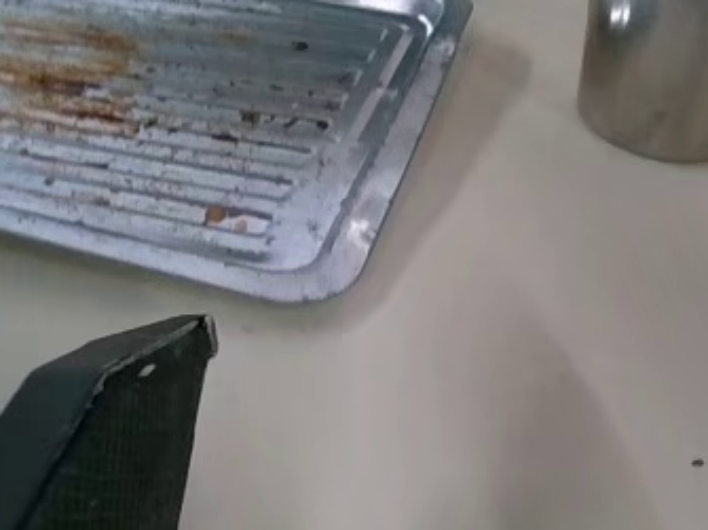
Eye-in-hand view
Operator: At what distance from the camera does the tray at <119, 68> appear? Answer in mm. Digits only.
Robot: 241
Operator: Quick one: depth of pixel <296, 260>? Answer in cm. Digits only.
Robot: 18.0
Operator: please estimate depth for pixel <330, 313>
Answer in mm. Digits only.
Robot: 171
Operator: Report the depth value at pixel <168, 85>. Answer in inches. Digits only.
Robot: 9.3
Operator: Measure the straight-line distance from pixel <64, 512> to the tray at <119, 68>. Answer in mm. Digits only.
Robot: 194
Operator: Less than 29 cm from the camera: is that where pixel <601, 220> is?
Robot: Yes
